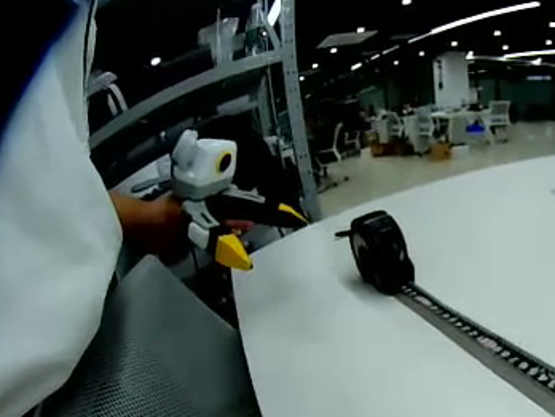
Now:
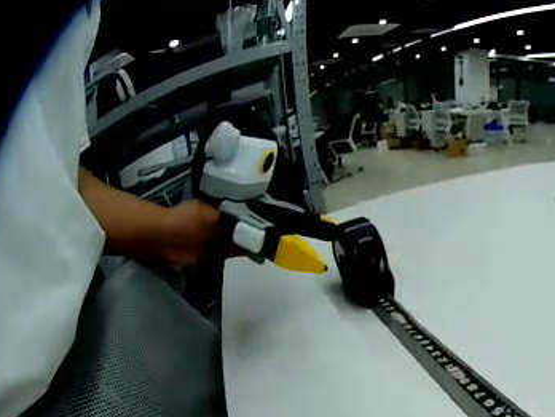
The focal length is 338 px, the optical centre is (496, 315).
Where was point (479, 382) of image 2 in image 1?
[511, 349]
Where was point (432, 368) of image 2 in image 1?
[463, 341]
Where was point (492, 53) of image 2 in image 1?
[470, 55]
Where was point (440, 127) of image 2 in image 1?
[423, 131]
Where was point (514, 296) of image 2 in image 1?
[528, 276]
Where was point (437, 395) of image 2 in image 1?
[470, 364]
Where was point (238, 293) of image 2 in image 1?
[252, 292]
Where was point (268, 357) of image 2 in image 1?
[295, 346]
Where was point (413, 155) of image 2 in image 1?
[398, 161]
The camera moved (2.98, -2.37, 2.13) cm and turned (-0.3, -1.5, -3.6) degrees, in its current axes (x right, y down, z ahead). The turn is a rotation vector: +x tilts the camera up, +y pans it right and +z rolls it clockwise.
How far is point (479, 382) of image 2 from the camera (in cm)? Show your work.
Same point in image 1: (511, 349)
Lens distortion: small
With the camera's turn undone = (511, 349) rotated by (0.3, 1.5, 3.6) degrees = (518, 348)
Disparity in x = 518 − 479 = 39 px
Pixels from centre = 518 − 496 = 22 px
Depth = (focal length × move right − pixels from centre × move ahead) ÷ disparity = (338 × 2.98 − 22 × 2.13) ÷ 39 = (1007.24 − 46.86) ÷ 39 = 960.38 ÷ 39 = 24.6 cm
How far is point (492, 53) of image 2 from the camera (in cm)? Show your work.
Same point in image 1: (470, 55)
Lens distortion: too large to triangulate
Estimated depth ≈ 409.9 cm
